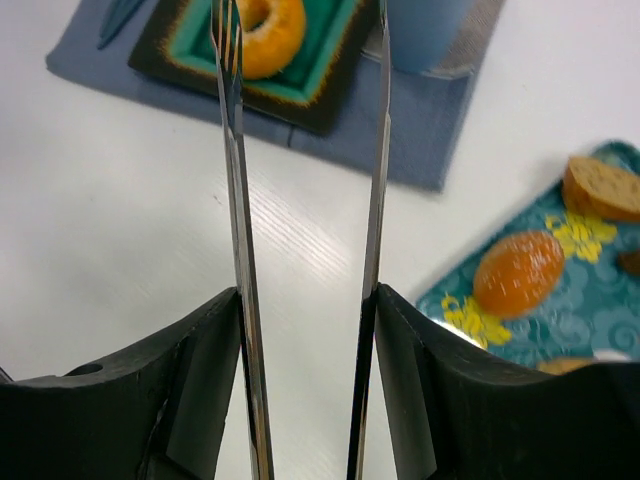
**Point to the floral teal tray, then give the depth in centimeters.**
(590, 310), 33 cm

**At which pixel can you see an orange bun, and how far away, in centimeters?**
(518, 272), 30 cm

